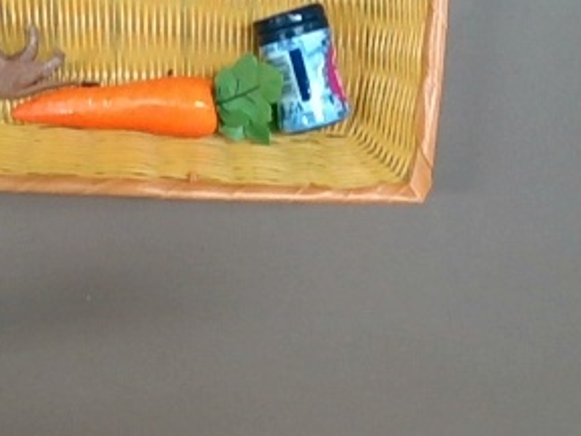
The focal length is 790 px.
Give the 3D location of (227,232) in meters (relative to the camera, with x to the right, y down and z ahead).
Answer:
(-0.046, 0.010, 0.565)

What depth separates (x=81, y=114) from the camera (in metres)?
0.520

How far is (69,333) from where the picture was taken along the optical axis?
0.565m

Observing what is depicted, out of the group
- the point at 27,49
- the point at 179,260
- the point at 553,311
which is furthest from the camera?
the point at 553,311

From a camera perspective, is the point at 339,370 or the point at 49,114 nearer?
the point at 49,114

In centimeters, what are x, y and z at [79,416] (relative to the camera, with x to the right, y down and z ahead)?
(-15.9, 15.0, 57.8)

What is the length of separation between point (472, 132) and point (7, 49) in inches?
13.06

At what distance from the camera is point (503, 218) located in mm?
589

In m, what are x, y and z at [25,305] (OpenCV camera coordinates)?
(-0.195, 0.064, 0.557)

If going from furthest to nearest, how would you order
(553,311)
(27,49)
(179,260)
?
(553,311)
(179,260)
(27,49)

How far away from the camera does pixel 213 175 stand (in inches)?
20.12

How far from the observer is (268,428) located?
1.966 ft

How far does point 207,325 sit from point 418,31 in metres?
0.252

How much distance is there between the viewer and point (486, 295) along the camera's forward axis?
60.0cm

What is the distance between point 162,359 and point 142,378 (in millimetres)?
21

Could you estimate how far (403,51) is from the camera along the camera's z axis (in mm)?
520

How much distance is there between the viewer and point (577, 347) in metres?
0.617

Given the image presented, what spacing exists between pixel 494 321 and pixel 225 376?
20.3 centimetres

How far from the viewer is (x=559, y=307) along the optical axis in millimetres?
609

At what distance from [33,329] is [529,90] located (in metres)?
0.394

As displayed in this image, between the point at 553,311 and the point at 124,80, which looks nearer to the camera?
the point at 124,80

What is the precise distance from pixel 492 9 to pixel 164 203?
0.264 m
